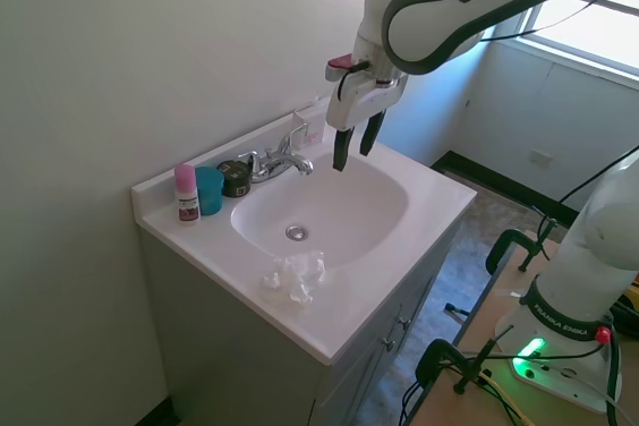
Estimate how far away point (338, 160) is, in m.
0.78
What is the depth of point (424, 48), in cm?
53.5
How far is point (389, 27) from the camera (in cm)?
55.3
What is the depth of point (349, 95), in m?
0.66
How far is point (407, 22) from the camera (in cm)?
53.1
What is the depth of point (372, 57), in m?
0.67
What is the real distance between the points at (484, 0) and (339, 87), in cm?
22.5
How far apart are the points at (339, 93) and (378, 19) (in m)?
0.12
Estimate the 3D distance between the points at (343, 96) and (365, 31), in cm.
10.1
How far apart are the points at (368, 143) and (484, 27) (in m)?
0.34
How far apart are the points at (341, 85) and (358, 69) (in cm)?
4.0
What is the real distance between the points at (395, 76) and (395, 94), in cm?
10.0
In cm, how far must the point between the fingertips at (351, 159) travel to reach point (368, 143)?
4.6
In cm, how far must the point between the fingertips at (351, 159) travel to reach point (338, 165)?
4.8
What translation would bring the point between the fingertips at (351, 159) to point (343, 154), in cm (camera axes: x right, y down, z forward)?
-1.9, 0.3, -6.1
